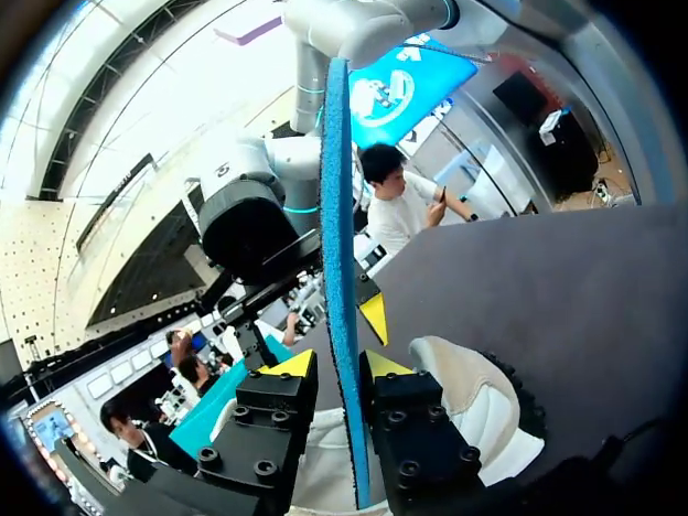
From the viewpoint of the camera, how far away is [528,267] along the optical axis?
23.8cm

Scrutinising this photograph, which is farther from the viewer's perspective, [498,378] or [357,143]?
[357,143]

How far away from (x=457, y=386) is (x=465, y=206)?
1.241m

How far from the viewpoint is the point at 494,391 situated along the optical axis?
0.084m

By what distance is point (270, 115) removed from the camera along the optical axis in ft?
15.626

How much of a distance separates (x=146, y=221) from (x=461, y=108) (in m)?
6.729

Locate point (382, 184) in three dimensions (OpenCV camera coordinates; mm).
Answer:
(188, -361, 1101)

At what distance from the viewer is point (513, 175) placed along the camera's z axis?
1.400 meters

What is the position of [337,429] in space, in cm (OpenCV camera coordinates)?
(-0.4, 12.0, 13.2)

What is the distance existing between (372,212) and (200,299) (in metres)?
7.503

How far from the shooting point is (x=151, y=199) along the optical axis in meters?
4.241

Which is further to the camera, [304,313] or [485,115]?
[304,313]

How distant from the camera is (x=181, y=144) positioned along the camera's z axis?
4018 millimetres

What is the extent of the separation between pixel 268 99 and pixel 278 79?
0.566 metres

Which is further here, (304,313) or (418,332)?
(304,313)

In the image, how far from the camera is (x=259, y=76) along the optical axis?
3.789 m

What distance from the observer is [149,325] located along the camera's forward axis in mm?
4818

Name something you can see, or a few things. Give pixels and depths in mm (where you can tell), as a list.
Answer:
- insole [340,213]
- shoe [474,401]: 79 mm
